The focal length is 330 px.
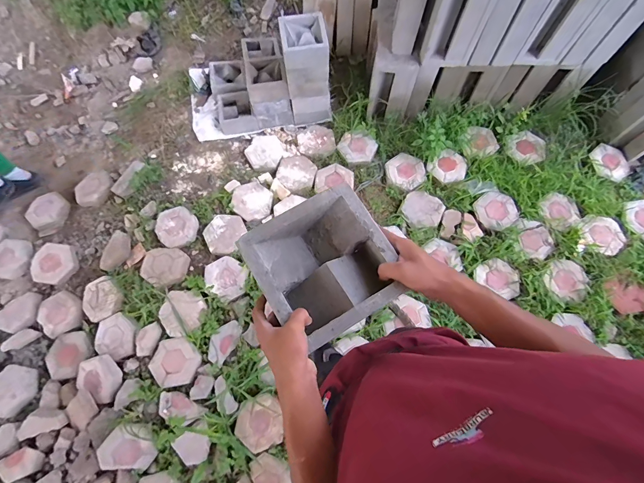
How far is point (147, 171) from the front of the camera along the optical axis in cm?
174.7

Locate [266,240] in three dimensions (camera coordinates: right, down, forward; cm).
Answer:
(-8.5, -0.2, 50.8)

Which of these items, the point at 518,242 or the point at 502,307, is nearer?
the point at 502,307

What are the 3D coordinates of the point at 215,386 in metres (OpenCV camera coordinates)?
(-0.460, 0.623, 1.417)

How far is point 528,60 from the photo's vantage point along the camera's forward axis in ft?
4.86

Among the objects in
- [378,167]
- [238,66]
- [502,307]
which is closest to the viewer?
[502,307]

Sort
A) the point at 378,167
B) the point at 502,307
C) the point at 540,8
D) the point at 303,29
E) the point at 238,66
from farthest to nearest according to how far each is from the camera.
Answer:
the point at 238,66
the point at 378,167
the point at 303,29
the point at 540,8
the point at 502,307

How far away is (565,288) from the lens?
155.8cm

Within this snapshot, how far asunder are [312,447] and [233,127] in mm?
1786

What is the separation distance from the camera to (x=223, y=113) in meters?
1.85

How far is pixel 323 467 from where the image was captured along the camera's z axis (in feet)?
1.31

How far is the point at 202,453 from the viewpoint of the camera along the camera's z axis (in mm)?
1311

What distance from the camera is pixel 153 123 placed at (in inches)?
75.59

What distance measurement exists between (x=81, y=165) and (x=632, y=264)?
2.99 m

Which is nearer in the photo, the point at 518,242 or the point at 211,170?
the point at 518,242

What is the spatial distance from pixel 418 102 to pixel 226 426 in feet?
5.61

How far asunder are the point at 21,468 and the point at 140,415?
520 mm

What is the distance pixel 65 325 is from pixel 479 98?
2290 mm

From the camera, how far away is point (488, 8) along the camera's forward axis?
1.23 m

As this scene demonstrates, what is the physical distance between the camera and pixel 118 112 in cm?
201.4

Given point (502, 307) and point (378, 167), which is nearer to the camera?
point (502, 307)

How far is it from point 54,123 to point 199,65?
984mm

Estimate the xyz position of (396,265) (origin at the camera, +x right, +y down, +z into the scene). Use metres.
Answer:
(0.108, 0.034, 0.474)
